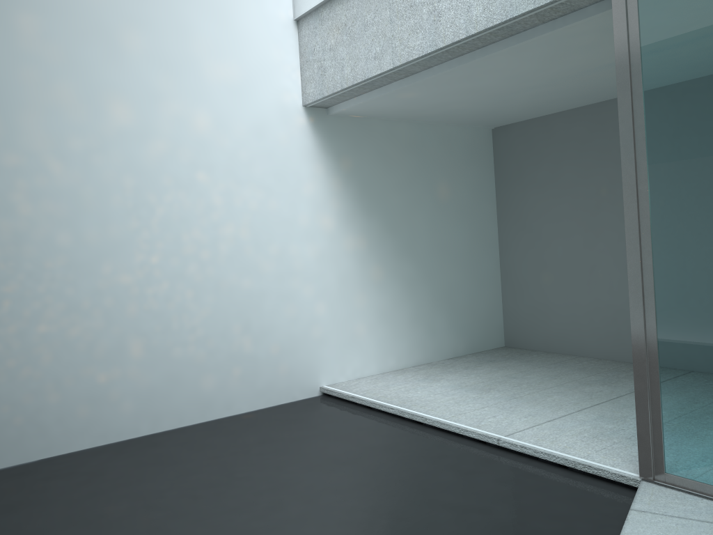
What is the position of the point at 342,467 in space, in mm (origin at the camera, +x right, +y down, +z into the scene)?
(-70, 1082, 3014)

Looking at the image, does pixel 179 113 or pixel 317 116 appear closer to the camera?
pixel 179 113

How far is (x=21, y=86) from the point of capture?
11.3 feet

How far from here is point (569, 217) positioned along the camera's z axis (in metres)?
5.04

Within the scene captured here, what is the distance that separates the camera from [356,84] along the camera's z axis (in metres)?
3.96

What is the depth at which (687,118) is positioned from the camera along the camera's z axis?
231 centimetres

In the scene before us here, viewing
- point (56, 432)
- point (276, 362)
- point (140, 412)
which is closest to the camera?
point (56, 432)

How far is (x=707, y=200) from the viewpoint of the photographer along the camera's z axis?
2267 mm

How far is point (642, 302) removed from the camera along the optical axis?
8.13 feet

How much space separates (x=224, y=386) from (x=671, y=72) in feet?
10.2

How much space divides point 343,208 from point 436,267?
1.04 metres

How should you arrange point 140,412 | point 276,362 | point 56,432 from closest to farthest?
1. point 56,432
2. point 140,412
3. point 276,362

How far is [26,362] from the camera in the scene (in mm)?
3399

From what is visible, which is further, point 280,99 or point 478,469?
point 280,99

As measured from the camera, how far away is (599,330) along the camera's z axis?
4.87 metres

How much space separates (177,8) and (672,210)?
125 inches

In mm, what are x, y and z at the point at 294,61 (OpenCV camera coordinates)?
(-450, -1331, 4456)

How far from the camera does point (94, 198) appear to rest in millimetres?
3633

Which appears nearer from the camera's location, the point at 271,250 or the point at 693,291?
the point at 693,291

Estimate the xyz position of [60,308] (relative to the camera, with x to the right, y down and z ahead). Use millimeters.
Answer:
(-1684, 353, 3507)

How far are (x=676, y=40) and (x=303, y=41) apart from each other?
271 centimetres

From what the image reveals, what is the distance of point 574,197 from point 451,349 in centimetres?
161

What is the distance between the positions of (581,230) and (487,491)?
113 inches
